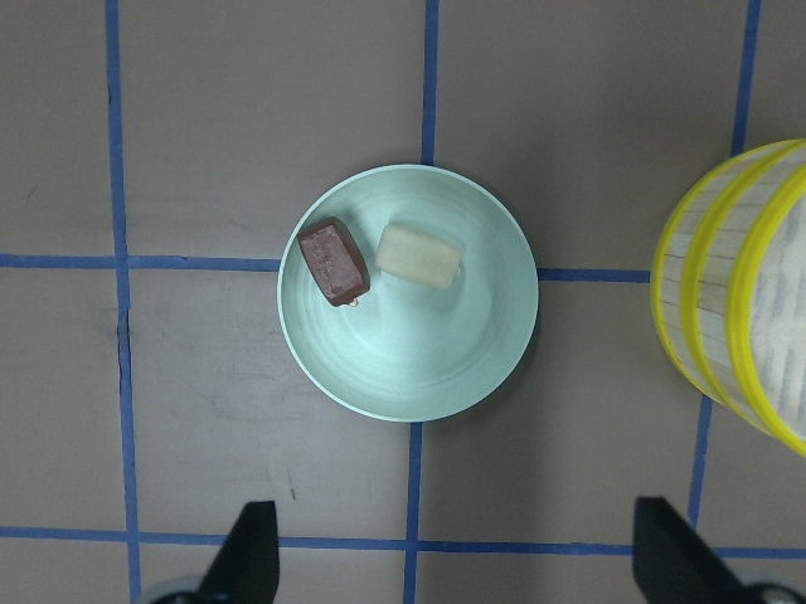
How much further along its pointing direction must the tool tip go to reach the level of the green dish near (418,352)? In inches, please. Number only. 12.4
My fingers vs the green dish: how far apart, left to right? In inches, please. left 0.1
